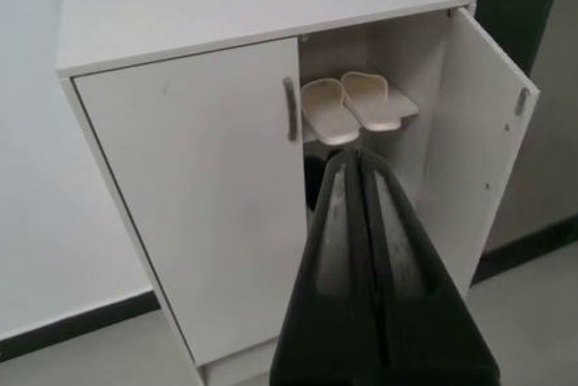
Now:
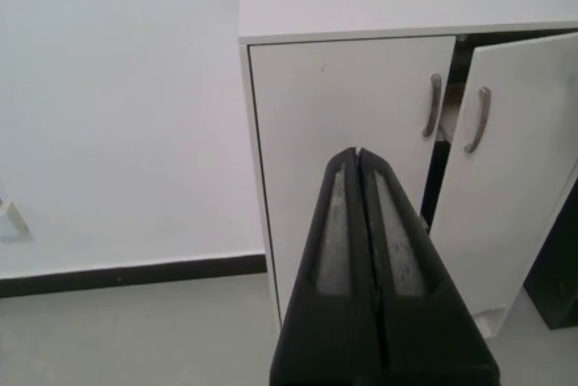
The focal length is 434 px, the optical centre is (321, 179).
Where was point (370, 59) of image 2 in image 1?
[214, 73]
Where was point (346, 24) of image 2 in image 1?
[180, 39]
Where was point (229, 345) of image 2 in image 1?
out of view
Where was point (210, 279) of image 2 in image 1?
[111, 327]
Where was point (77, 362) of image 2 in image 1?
out of view
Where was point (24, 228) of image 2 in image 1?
out of view
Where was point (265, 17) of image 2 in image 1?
[87, 43]
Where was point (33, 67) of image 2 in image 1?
out of view
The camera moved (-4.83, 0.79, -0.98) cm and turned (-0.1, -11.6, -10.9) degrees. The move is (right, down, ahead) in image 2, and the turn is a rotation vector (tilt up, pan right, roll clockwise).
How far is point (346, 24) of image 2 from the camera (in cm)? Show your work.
In image 1: (180, 39)
Lens distortion: small
With the camera's turn undone = (180, 39) rotated by (0.1, 11.6, 10.9) degrees = (299, 28)
Disparity in x = 299 - 346 = -47 px
Pixels from centre = 299 - 321 = -22 px
Depth = (focal length * move right - pixels from centre * move ahead) / disparity = (434 * (-4.83) - (-22) * (-0.98)) / (-47) = (-2096.22 - 21.56) / (-47) = -2117.78 / (-47) = 45.1 cm
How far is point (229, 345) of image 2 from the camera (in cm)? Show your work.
In image 1: out of view, so can't triangulate
Depth ≈ 92.8 cm
